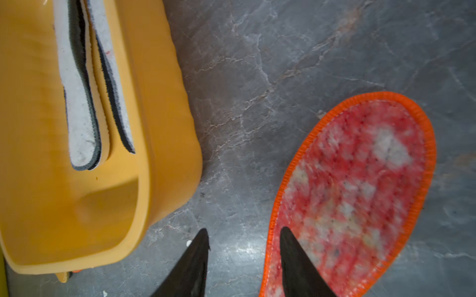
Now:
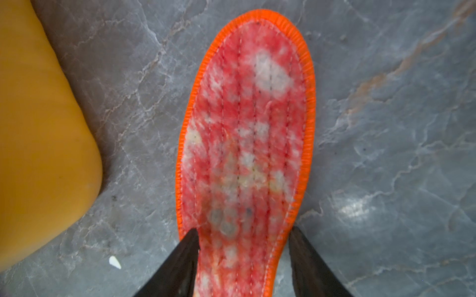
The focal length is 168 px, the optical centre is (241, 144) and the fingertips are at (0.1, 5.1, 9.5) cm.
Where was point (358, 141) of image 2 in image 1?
[449, 203]
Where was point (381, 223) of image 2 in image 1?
[460, 283]
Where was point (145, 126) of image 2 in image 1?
[243, 144]
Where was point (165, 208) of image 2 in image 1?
[246, 214]
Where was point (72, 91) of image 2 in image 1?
[189, 106]
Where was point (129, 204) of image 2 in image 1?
[214, 202]
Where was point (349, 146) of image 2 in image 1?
[439, 206]
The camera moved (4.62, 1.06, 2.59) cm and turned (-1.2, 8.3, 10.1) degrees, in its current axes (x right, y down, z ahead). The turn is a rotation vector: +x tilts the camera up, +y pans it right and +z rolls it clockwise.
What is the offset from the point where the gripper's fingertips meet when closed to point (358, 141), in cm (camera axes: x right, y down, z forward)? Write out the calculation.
In image 1: (449, 203)
Lens distortion: small
With the camera's turn undone = (449, 203) rotated by (1.2, -8.3, -10.1) degrees = (401, 161)
Shift in x = 401 − 358 = 43 px
Pixels from centre = 401 − 241 = 160 px
Depth = (focal length × move right − pixels from centre × move ahead) ÷ shift = (168 × 4.62 − 160 × 2.59) ÷ 43 = (776.16 − 414.4) ÷ 43 = 361.76 ÷ 43 = 8.4 cm
Right of the camera = (x − centre x) × depth ÷ focal length = (358 − 241) × 8.4 ÷ 168 = 5.9 cm
Down from the camera = (y − centre y) × depth ÷ focal length = (141 − 144) × 8.4 ÷ 168 = -0.2 cm
Offset = (right, down, depth) − fingertips = (5.9, -0.2, 8.4) − (0.1, 5.1, 9.5) = (5.8, -5.3, -1.1) cm
Would closing now pinch that exact spot? no
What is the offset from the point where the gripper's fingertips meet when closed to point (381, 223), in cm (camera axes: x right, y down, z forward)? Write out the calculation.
In image 1: (460, 283)
Lens distortion: small
With the camera's turn undone = (460, 283) rotated by (1.2, -8.3, -10.1) degrees = (418, 225)
Shift in x = 418 − 381 = 37 px
Pixels from centre = 418 − 241 = 177 px
Depth = (focal length × move right − pixels from centre × move ahead) ÷ shift = (168 × 4.62 − 177 × 2.59) ÷ 37 = (776.16 − 458.43) ÷ 37 = 317.73 ÷ 37 = 8.6 cm
Right of the camera ≈ 7.2 cm
Down from the camera ≈ 3.8 cm
Offset = (right, down, depth) − fingertips = (7.2, 3.8, 8.6) − (0.1, 5.1, 9.5) = (7.1, -1.3, -0.9) cm
Would closing now pinch that exact spot? no
